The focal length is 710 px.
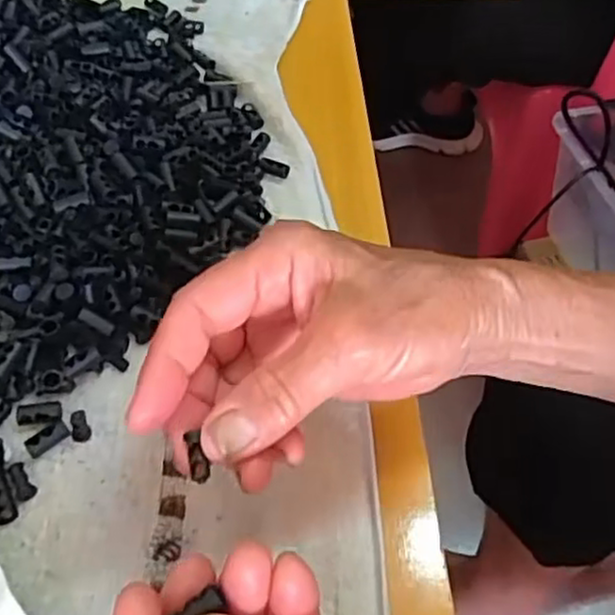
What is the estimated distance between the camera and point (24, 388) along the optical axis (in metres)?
0.34

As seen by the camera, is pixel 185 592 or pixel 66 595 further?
pixel 66 595

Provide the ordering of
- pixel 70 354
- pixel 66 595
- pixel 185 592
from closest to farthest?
pixel 185 592
pixel 66 595
pixel 70 354

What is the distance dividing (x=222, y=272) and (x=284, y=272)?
22 millimetres

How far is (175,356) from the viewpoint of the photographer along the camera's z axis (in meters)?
0.26

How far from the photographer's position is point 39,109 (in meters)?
0.39

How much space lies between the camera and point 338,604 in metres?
0.29

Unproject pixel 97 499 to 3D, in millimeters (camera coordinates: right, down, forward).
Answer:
(-88, 78, 316)

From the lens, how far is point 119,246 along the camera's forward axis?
35.9cm

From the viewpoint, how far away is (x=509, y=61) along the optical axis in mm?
713

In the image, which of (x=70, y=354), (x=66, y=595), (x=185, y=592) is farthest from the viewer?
(x=70, y=354)

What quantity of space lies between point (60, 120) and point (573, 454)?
38.9cm

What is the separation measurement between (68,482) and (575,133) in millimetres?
541

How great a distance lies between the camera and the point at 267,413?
246 millimetres

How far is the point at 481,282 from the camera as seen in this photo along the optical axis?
0.28 metres

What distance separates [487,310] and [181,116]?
0.839 feet

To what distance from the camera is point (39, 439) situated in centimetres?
32.3

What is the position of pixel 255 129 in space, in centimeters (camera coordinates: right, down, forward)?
(-3.3, -11.6, 44.2)

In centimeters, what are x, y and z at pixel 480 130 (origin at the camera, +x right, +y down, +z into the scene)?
(28.7, -29.6, 112.2)

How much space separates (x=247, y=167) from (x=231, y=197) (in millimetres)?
33

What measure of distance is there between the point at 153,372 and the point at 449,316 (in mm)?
106

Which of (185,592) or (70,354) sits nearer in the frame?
(185,592)
